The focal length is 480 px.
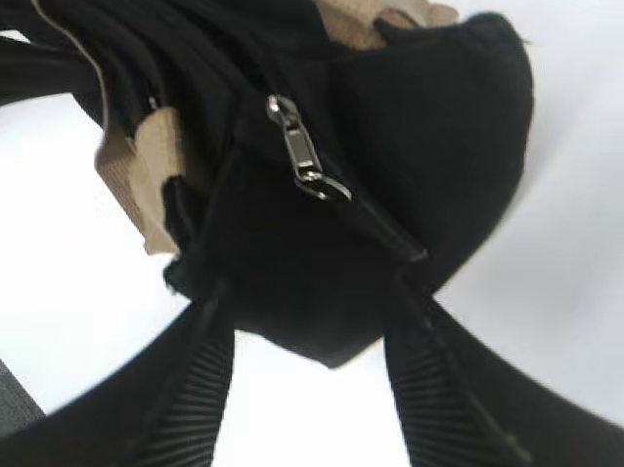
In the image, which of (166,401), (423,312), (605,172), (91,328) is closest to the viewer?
(166,401)

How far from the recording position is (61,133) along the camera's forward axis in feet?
1.334

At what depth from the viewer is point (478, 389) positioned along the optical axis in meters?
0.074

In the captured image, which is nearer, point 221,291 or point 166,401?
point 166,401

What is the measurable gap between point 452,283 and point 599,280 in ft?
0.252

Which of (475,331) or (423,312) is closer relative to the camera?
(423,312)

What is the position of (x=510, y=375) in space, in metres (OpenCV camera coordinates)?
(0.032, 0.023, 0.079)

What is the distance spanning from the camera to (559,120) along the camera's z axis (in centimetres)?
28.0

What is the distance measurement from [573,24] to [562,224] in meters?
0.121

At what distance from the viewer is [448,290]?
11.39 inches

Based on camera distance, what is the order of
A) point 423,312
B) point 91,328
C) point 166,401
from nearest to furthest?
1. point 166,401
2. point 423,312
3. point 91,328

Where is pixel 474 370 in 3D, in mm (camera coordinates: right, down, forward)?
(27, 22, 80)

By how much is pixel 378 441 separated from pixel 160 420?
0.837 feet

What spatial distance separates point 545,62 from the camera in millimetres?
286

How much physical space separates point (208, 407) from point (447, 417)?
0.048 metres

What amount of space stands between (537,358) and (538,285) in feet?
0.131

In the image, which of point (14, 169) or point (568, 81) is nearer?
point (568, 81)

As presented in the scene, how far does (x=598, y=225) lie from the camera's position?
0.267m

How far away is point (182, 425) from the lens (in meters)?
0.078

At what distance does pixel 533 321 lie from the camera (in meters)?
0.273

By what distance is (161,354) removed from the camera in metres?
0.084

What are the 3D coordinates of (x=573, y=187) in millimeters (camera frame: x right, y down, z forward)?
(149, -27, 273)

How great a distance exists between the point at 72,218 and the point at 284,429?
0.235 meters
